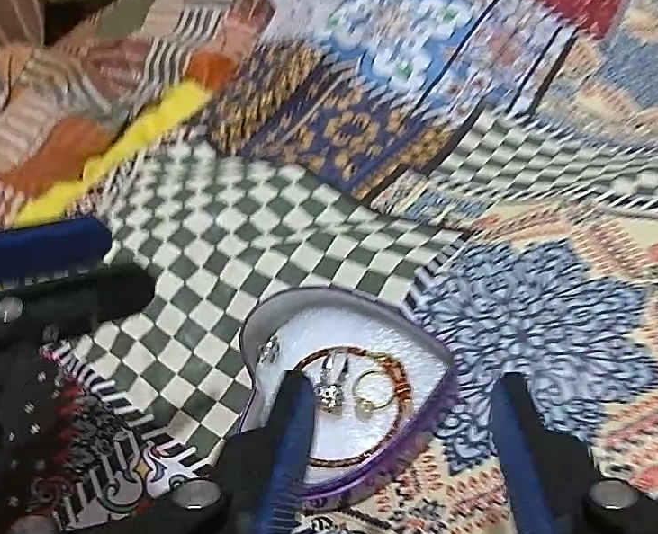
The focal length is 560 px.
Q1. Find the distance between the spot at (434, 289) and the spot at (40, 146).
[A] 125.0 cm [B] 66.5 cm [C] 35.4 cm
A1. [B]

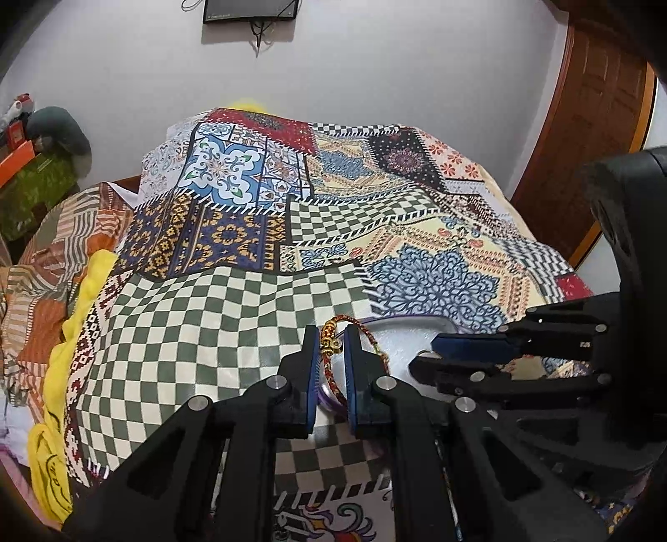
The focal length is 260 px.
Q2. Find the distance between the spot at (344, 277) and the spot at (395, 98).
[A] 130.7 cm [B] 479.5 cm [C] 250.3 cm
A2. [A]

